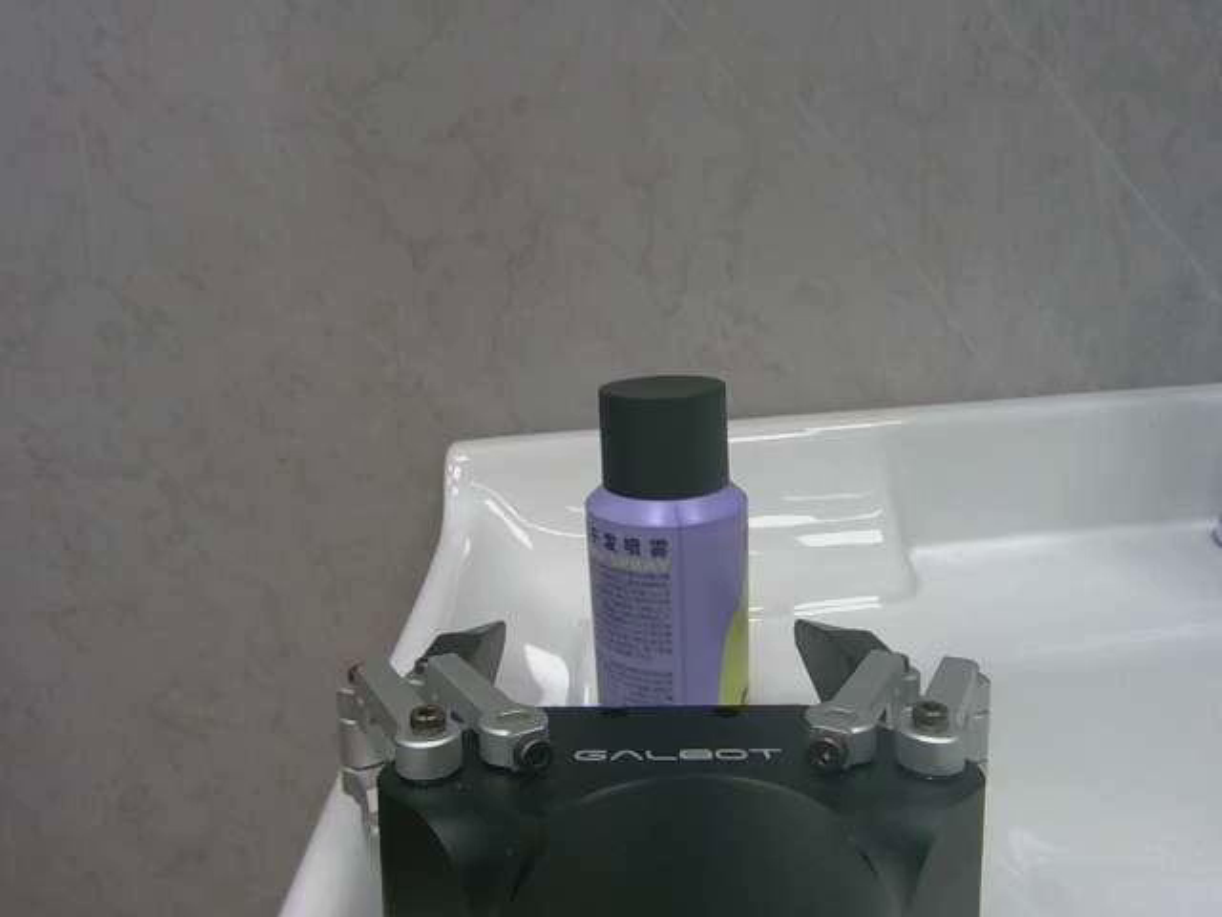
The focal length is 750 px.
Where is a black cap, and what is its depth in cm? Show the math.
Pixel: (663, 421)
Endpoints: (602, 439), (726, 435)
Size in the image = sqrt((726 - 602)^2 + (439 - 435)^2) = 124 px
Real size ≈ 3.2 cm
Depth = focal length * real size / size in the image = 750 * 3.2 / 124 = 19.4 cm
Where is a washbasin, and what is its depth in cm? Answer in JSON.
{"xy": [1024, 535], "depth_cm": 37.6}
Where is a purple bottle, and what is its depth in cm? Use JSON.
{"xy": [669, 514], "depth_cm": 18.9}
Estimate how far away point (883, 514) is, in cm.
36.0
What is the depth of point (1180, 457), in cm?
37.6
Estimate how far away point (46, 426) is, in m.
0.37
